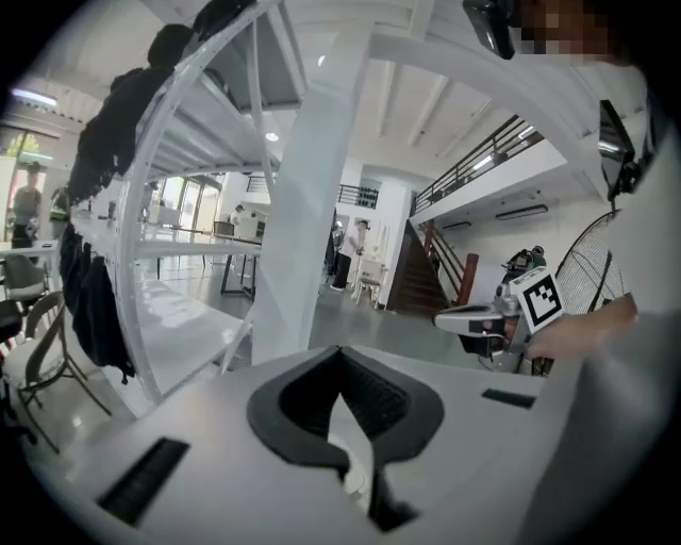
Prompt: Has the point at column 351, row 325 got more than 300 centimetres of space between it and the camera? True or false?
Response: false

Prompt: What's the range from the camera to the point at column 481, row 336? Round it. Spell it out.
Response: seventeen centimetres

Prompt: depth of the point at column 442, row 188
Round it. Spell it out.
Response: three hundred ninety-one centimetres

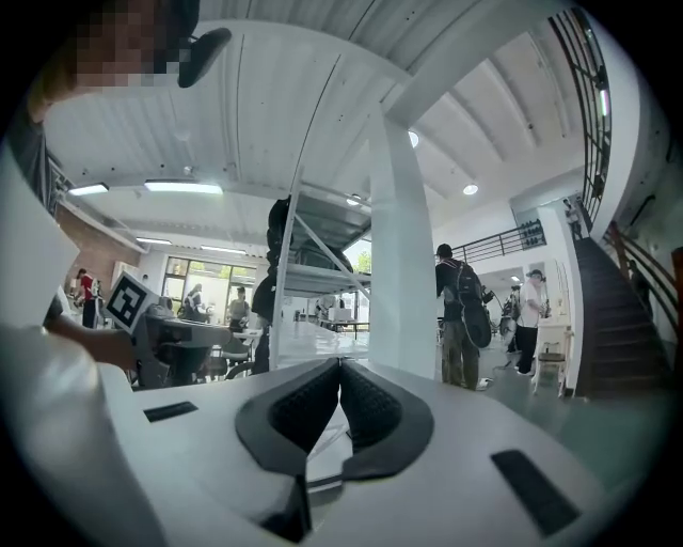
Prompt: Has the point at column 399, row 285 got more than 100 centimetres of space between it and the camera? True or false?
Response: false

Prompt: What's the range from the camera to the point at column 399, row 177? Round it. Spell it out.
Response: seventy-four centimetres

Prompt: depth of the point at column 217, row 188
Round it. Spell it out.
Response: one hundred forty-three centimetres

